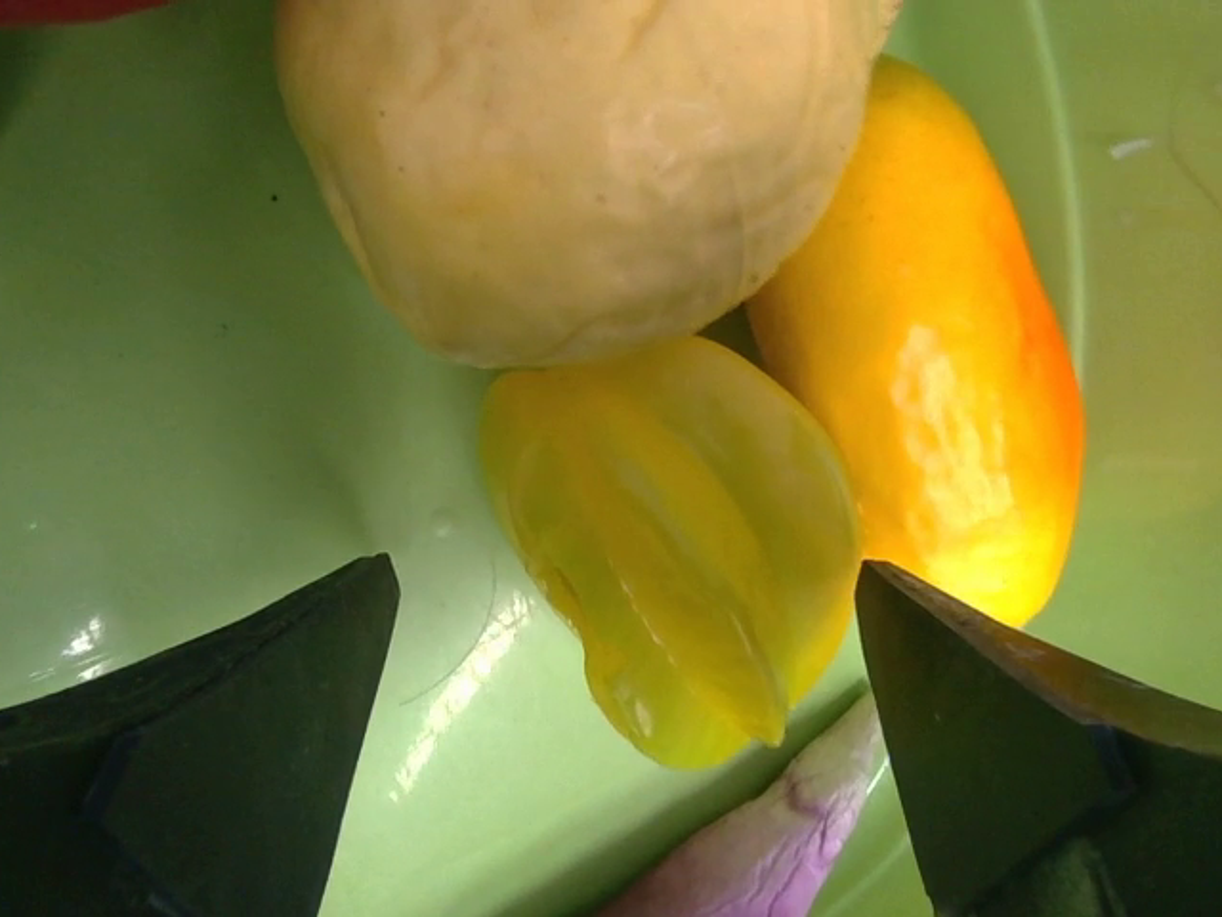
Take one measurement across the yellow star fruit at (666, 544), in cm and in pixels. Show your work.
Actual size ~ 5.4 cm
Edge pixels: (551, 605), (839, 454)
Size in pixels = sqrt((839 - 551)**2 + (605 - 454)**2) = 325 px
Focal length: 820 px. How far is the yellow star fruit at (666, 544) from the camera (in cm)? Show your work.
Distance from the camera = focal length * actual size / size in pixels = 820 * 5.4 / 325 = 13.6 cm
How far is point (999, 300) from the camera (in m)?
0.136
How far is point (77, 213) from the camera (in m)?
0.120
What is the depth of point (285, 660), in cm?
10.2
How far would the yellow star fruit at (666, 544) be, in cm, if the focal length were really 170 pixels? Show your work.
Distance from the camera = focal length * actual size / size in pixels = 170 * 5.4 / 325 = 2.8 cm
